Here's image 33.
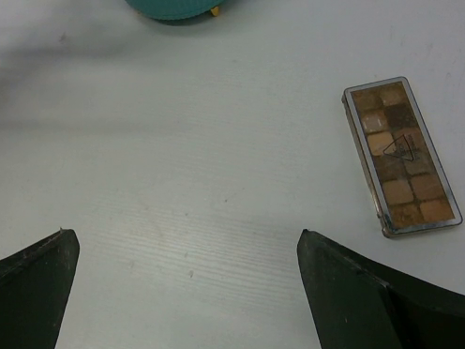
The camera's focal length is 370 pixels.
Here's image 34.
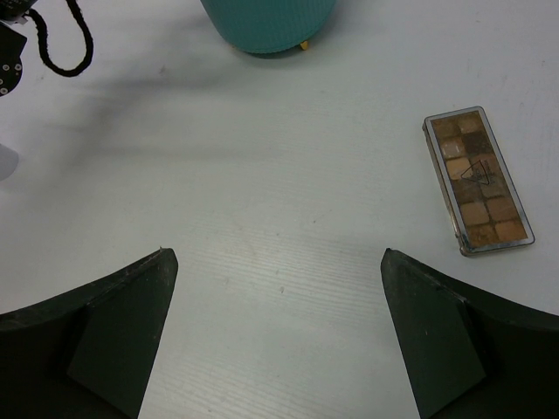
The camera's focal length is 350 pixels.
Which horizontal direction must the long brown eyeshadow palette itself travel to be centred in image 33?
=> left
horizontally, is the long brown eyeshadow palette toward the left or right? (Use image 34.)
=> right
